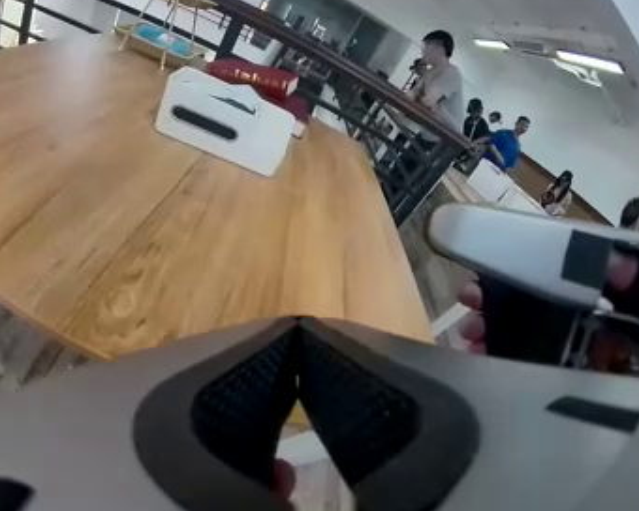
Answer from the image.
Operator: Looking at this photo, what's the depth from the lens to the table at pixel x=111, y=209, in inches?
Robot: 12in.
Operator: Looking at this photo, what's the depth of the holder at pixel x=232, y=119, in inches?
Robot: 17in.
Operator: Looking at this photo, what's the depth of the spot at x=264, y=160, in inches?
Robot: 20in.
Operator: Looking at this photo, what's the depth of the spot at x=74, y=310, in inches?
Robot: 8in.
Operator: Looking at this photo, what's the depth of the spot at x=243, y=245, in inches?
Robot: 15in.
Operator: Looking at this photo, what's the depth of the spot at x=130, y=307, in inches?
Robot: 10in.
